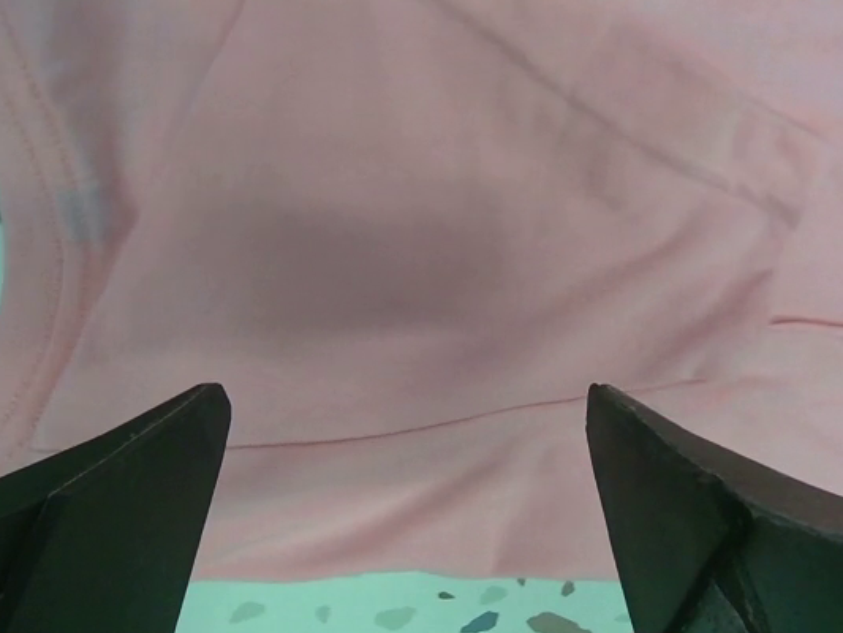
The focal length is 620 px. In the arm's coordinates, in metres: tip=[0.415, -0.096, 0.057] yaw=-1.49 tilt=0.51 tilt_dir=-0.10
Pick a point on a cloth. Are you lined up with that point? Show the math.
Cloth: pixel (429, 227)
Spot straight below the gripper: (395, 324)
Error right in the picture: about 0.010 m
Error up in the picture: about 0.030 m
Picture right, in the arm's axes = (cos(yaw), sin(yaw)) = (cos(-1.49), sin(-1.49)) = (0.081, -0.997)
Picture up, in the arm's axes = (-sin(yaw), cos(yaw)) = (0.997, 0.081)
Move = error right * picture right + error up * picture up = 0.010 * (0.081, -0.997) + 0.030 * (0.997, 0.081) = (0.031, -0.008) m
Target = tip + move = (0.415, -0.096) + (0.031, -0.008) = (0.446, -0.104) m
Distance to move = sqrt(0.031^2 + (-0.008)^2) = 0.032 m
Lined up (within 0.02 m)? 0.032 >= 0.02, so no
